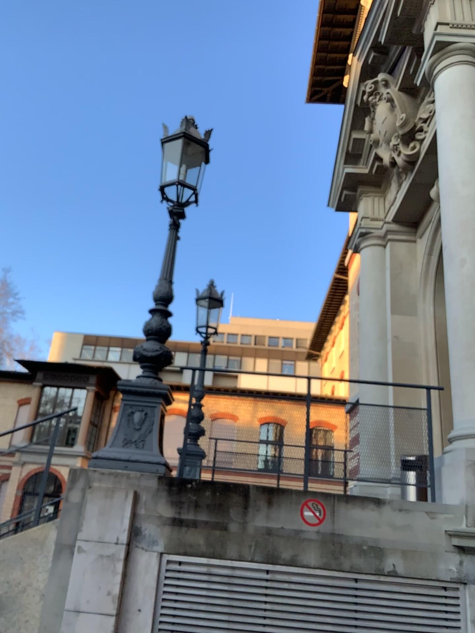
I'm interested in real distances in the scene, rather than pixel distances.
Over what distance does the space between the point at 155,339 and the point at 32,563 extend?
81.1 inches

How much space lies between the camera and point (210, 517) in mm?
4066

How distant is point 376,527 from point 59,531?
2.41 m

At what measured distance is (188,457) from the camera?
183 inches

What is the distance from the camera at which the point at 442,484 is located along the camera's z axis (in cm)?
424

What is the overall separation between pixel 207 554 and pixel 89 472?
3.66ft

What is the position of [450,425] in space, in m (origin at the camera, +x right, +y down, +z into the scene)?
(1.91, 1.03, 4.73)

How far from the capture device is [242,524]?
13.3 ft

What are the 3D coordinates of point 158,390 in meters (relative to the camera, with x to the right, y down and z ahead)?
(-0.70, 0.72, 4.73)

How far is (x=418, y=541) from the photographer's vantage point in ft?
13.1

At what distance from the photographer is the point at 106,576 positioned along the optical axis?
385cm

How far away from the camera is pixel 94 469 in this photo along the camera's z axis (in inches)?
166

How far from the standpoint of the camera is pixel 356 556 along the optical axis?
3982 millimetres

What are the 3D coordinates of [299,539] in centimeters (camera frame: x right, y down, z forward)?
(48, 174, 402)

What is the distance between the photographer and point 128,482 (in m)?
4.16

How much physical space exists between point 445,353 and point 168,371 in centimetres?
257
